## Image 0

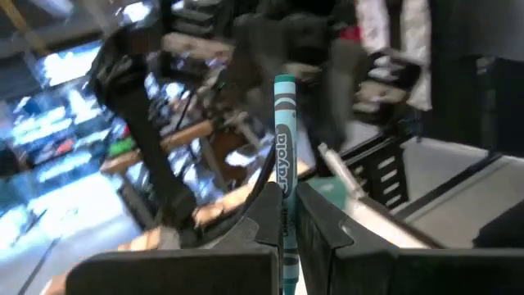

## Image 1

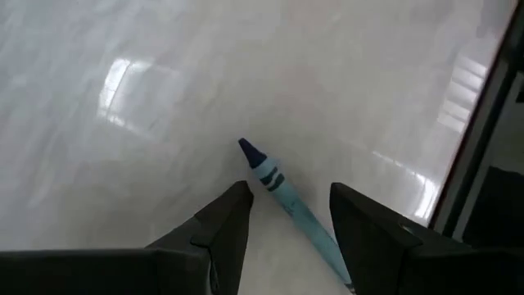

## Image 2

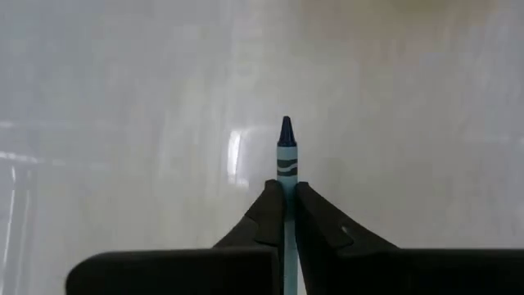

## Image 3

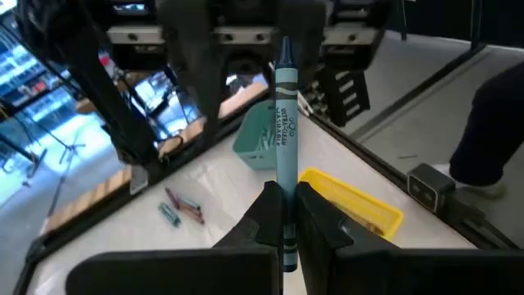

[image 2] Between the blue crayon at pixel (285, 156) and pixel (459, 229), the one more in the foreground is the blue crayon at pixel (285, 156).
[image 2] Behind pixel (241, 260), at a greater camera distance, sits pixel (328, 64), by 0.14 metres.
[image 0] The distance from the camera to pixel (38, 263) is 2.46 metres.
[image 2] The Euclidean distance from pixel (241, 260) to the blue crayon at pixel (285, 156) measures 0.06 metres.
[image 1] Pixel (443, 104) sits 0.12 metres from the camera.
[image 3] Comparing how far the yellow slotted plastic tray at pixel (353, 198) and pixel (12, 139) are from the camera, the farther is pixel (12, 139).
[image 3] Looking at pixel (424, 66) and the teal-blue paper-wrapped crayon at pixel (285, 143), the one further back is pixel (424, 66).
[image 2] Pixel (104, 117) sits 0.19 metres from the camera.
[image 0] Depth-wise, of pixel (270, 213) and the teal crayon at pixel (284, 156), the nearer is pixel (270, 213).
